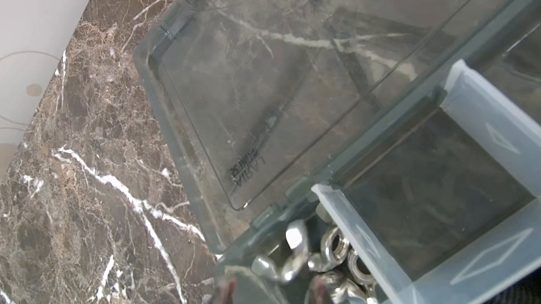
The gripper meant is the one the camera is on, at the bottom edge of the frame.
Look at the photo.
Straight-line distance, gripper fingertips to the frosted divider at <492, 137>? A rough figure will do.

117mm

